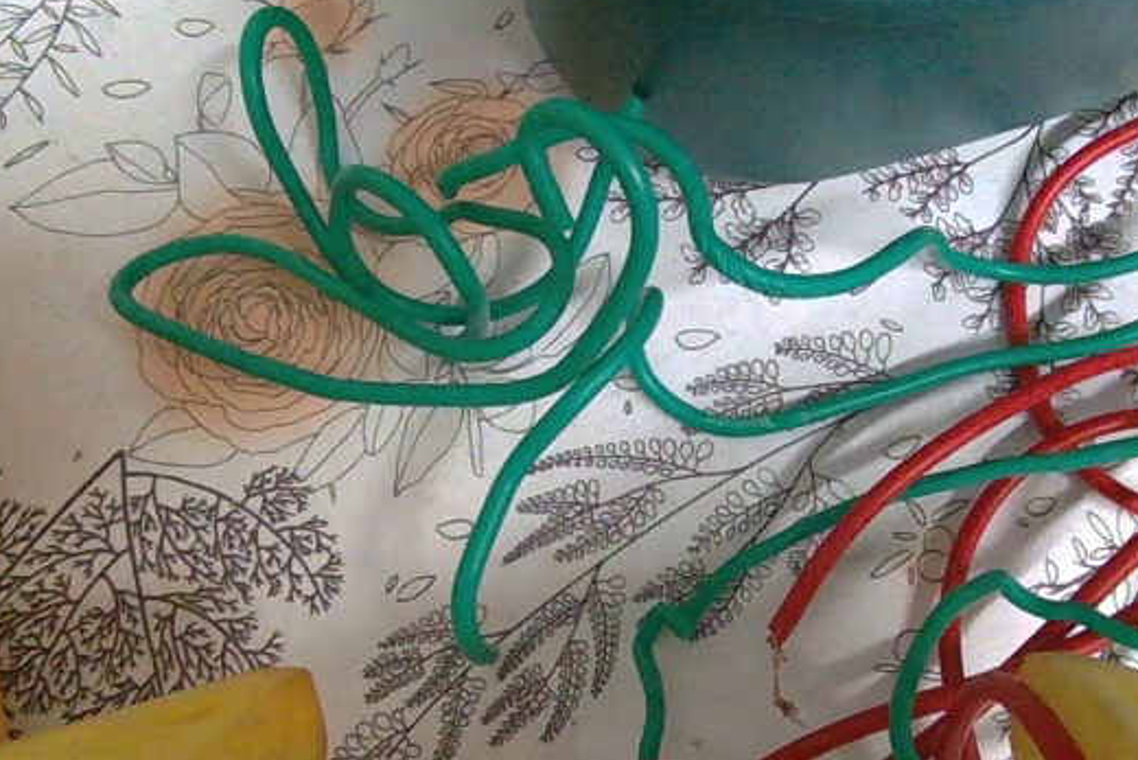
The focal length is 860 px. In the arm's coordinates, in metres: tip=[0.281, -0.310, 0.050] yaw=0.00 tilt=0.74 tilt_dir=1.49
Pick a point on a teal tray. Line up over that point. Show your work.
Teal tray: pixel (791, 18)
Spot straight below the gripper: (650, 690)
Error right in the picture ≈ 0.012 m
Error up in the picture ≈ 0.067 m
Picture right, in the arm's axes = (cos(yaw), sin(yaw)) = (cos(0.00), sin(0.00)) = (1.000, 0.000)
Picture up, in the arm's axes = (-sin(yaw), cos(yaw)) = (0.000, 1.000)
Move = error right · picture right + error up · picture up = 0.012 · (1.000, 0.000) + 0.067 · (0.000, 1.000) = (0.012, 0.067) m
New position = tip + move = (0.281, -0.310) + (0.012, 0.067) = (0.293, -0.243) m
Distance to move = √(0.012² + 0.067²) = 0.068 m
Lined up before moving (within 0.02 m)? 0.068 ≥ 0.02, so no
